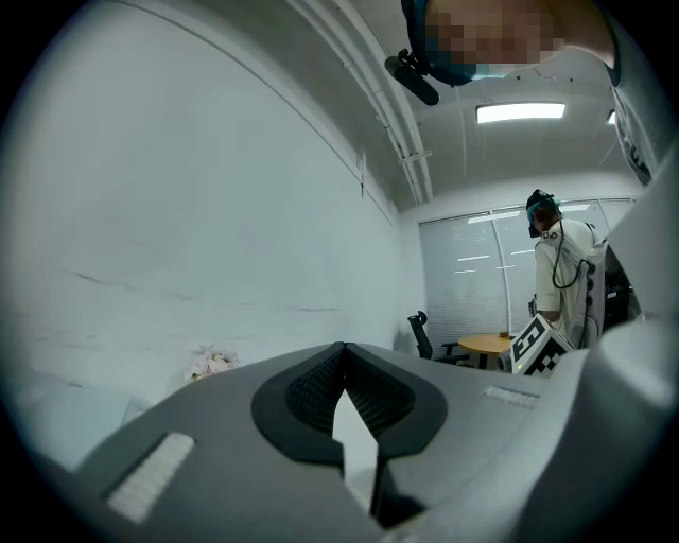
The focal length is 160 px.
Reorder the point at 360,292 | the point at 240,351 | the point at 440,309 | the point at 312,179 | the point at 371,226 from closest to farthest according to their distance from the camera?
the point at 240,351, the point at 312,179, the point at 360,292, the point at 371,226, the point at 440,309

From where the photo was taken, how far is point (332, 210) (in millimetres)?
903

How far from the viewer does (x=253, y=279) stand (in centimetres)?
49.2

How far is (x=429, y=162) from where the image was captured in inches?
86.70

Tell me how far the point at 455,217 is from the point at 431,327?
1533mm

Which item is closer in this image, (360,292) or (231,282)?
(231,282)

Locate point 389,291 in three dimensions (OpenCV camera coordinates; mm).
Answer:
(494, 224, 1571)

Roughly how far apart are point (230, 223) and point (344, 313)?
71.2 cm

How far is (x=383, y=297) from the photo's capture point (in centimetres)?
142.3

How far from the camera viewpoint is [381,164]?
6.309 feet

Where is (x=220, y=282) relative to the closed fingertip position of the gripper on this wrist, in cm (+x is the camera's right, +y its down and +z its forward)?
(-35.9, -1.4, 29.2)

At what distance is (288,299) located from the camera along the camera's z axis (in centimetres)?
59.9

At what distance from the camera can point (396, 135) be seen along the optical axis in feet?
4.04

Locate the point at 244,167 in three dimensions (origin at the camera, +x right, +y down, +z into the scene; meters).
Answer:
(-0.350, -0.372, 0.474)

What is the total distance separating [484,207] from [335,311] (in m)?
2.40

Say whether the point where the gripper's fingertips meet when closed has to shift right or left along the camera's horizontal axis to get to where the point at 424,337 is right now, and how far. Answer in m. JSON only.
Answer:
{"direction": "right", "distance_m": 0.885}

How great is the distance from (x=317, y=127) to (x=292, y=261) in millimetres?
900

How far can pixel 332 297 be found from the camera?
82.5 centimetres

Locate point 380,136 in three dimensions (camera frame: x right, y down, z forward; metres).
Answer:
(0.602, -2.034, 2.002)

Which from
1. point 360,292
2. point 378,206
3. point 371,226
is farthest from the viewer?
point 378,206

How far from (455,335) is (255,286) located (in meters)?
2.22

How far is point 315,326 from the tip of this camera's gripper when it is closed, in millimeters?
640

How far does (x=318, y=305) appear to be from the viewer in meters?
0.73

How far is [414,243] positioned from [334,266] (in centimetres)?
171.7

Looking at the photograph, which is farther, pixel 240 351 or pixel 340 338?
pixel 340 338

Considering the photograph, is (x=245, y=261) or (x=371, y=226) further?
(x=371, y=226)

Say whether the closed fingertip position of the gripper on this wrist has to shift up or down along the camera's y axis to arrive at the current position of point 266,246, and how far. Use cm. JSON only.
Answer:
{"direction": "up", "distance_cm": 13.5}
